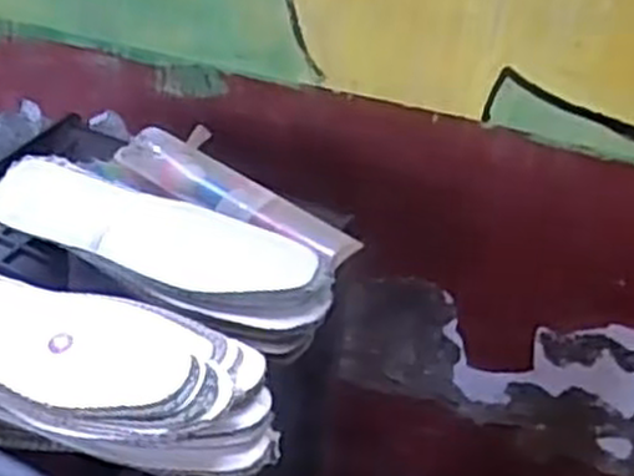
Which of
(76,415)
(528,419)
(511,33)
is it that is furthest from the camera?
(528,419)

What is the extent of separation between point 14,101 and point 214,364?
0.55m

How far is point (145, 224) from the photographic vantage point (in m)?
0.59

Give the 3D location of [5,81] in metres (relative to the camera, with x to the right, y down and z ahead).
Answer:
(-0.319, -0.160, 0.925)

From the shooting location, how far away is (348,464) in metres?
1.00

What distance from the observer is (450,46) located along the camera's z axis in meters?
0.73

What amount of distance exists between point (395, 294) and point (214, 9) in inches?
12.43

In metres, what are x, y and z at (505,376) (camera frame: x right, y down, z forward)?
(0.180, 0.133, 0.898)

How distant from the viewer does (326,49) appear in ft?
2.52

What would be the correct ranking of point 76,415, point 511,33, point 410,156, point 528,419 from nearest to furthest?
point 76,415, point 511,33, point 410,156, point 528,419

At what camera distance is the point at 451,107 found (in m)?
0.76

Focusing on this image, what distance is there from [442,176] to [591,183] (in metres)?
0.12

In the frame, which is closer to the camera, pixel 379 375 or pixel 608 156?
pixel 608 156

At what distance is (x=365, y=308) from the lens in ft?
2.98

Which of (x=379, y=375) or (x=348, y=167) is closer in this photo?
(x=348, y=167)

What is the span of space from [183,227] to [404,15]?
26.2cm

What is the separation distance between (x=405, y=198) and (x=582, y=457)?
1.060 feet

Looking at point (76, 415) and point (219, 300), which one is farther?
point (219, 300)

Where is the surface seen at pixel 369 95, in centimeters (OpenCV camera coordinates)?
(4.4, -12.0, 77.7)

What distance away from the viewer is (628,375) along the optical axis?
843 mm

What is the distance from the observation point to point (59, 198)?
23.56 inches

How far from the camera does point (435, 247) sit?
846mm

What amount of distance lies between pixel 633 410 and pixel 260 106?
0.44m
